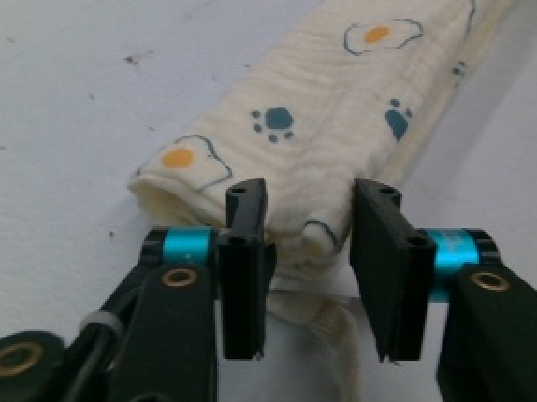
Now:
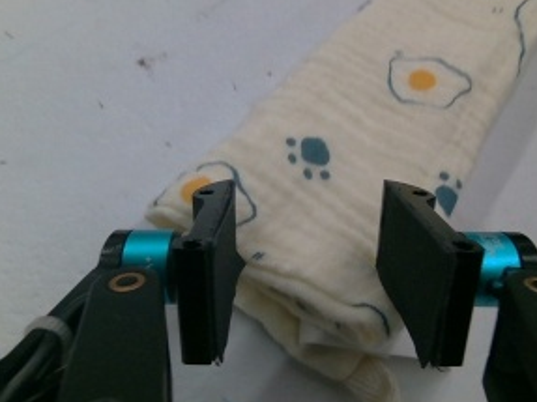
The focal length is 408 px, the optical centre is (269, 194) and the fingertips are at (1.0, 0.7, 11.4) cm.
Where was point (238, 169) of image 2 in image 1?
[211, 140]
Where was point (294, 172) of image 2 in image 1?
[260, 139]
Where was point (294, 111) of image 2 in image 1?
[259, 88]
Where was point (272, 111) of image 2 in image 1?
[239, 90]
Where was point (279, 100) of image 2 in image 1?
[245, 80]
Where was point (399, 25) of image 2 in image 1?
[354, 7]
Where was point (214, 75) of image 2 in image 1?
[195, 68]
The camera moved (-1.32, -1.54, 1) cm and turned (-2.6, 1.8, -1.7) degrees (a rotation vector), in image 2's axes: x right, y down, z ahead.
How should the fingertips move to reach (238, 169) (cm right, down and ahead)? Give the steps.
In image 1: (211, 140)
Lens distortion: small
Corrected for the turn = (211, 140) rotated by (2.6, -1.8, 1.7) degrees = (199, 119)
Parallax in y = 119 − 169 = -50 px
Pixels from centre = 119 − 194 = -75 px
Depth = (focal length × move down − pixels from centre × move ahead) / parallax = (408 × (-1.54) − (-75) × 1) / (-50) = (-628.32 − (-75)) / (-50) = -553.32 / (-50) = 11.1 cm
Right of the camera = (x − centre x) × depth / focal length = (238 − 269) × 11.1 / 408 = -0.8 cm
Down from the camera = (y − centre y) × depth / focal length = (169 − 194) × 11.1 / 408 = -0.7 cm
From the fingertips = (right, down, depth) − fingertips = (-0.8, -0.7, 11.1) − (1.0, 0.7, 11.4) = (-1.8, -1.4, -0.3) cm
If I closed now, would that point be between the fingertips? maybe
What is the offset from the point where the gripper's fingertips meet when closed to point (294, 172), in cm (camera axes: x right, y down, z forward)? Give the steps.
In image 1: (260, 139)
Lens distortion: small
Corrected for the turn = (260, 139) rotated by (2.6, -1.8, 1.7) degrees = (249, 120)
Parallax in y = 120 − 172 = -52 px
Pixels from centre = 120 − 194 = -74 px
Depth = (focal length × move down − pixels from centre × move ahead) / parallax = (408 × (-1.54) − (-74) × 1) / (-52) = (-628.32 − (-74)) / (-52) = -554.32 / (-52) = 10.7 cm
Right of the camera = (x − centre x) × depth / focal length = (294 − 269) × 10.7 / 408 = 0.7 cm
Down from the camera = (y − centre y) × depth / focal length = (172 − 194) × 10.7 / 408 = -0.6 cm
From the fingertips = (right, down, depth) − fingertips = (0.7, -0.6, 10.7) − (1.0, 0.7, 11.4) = (-0.3, -1.3, -0.7) cm
If I closed now, would that point be between the fingertips? maybe
